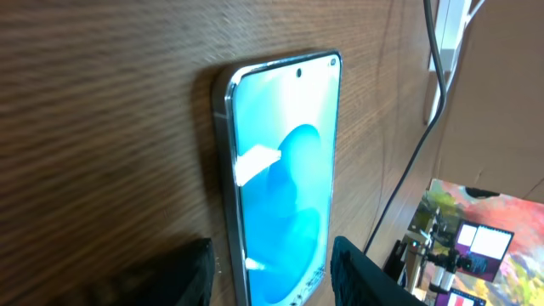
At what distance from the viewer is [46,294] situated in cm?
6.1

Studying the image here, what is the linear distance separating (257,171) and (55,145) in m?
0.058

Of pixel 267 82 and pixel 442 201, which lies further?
pixel 442 201

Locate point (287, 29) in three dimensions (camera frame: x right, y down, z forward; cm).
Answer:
(0.6, -4.8, 10.5)

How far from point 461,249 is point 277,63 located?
267.7 centimetres

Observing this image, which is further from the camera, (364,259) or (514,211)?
(514,211)

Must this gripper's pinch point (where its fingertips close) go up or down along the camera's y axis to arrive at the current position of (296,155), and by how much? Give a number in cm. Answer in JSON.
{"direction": "up", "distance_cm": 3.3}

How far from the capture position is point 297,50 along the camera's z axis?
0.373 feet

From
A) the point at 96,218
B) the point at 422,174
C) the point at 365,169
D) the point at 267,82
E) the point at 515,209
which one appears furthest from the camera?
the point at 515,209

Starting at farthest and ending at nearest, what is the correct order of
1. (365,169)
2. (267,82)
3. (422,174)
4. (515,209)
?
(515,209)
(422,174)
(365,169)
(267,82)

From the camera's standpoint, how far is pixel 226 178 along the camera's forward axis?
0.302 feet

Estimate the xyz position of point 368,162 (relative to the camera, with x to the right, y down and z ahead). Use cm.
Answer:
(8.2, 0.8, 23.6)

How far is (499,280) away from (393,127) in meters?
2.680

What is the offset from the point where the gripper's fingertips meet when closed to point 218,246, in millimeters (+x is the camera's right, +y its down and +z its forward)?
(-19, 2, 9)

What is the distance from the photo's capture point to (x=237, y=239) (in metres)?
0.102

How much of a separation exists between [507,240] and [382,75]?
2.499m

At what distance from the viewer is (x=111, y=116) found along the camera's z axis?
6.3 cm

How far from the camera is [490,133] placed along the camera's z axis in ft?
2.324

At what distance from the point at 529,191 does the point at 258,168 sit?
0.905 metres

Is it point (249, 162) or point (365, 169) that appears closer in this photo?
point (249, 162)

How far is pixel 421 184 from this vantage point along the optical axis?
626 millimetres

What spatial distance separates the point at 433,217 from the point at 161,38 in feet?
8.151

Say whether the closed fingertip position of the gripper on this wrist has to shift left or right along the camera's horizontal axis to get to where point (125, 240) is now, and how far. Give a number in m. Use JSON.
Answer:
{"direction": "left", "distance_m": 0.038}

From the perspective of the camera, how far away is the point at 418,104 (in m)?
0.354

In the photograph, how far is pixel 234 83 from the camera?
0.080 m

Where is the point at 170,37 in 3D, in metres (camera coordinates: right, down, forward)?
(-0.026, -0.029, 0.069)

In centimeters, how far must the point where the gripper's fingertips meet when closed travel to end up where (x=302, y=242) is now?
5.2
